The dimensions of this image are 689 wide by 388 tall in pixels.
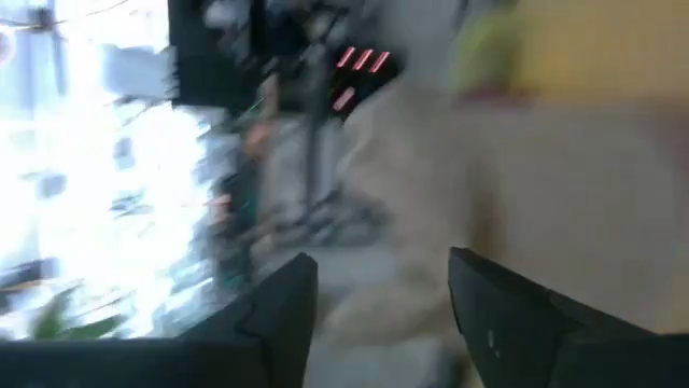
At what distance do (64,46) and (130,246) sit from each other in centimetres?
155.8

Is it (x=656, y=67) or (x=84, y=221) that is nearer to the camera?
(x=656, y=67)

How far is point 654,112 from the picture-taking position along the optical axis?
0.675 ft

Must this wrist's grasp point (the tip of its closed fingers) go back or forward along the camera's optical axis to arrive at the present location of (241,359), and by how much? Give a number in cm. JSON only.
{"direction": "back", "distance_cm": 6.0}

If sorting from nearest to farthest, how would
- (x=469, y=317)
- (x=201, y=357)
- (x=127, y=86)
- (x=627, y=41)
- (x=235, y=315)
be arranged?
1. (x=201, y=357)
2. (x=235, y=315)
3. (x=469, y=317)
4. (x=627, y=41)
5. (x=127, y=86)

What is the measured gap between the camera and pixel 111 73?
2.596 metres

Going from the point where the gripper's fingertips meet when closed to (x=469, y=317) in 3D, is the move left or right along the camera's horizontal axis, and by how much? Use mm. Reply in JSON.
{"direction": "right", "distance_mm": 22}

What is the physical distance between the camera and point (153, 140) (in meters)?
2.739

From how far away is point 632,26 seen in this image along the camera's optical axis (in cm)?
21.9

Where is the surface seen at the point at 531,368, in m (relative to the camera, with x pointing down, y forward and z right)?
(0.032, 0.066, 0.035)

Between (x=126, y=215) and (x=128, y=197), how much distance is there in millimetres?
142

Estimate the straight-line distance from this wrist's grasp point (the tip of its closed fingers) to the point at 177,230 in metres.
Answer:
3.086

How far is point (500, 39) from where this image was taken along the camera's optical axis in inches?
11.16

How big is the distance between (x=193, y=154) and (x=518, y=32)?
2.855 metres

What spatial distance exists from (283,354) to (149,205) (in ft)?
10.371

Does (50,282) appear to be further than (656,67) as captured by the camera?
Yes

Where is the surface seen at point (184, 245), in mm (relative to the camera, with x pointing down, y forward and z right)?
(390, 2868, -1345)

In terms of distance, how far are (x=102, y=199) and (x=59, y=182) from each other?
0.318 m

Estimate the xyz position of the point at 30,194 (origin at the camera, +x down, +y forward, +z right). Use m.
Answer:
(-0.026, 2.622, -2.408)

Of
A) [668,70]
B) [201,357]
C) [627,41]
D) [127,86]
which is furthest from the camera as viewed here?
[127,86]

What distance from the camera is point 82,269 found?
275.0 centimetres

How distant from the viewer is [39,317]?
2.573 metres

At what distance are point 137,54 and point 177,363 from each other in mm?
3199

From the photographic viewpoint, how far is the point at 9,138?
2542 mm

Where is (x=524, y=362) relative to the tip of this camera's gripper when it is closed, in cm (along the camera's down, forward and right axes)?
(1.3, -4.2, 2.4)

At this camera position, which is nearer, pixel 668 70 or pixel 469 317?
pixel 469 317

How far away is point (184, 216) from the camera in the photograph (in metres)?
2.840
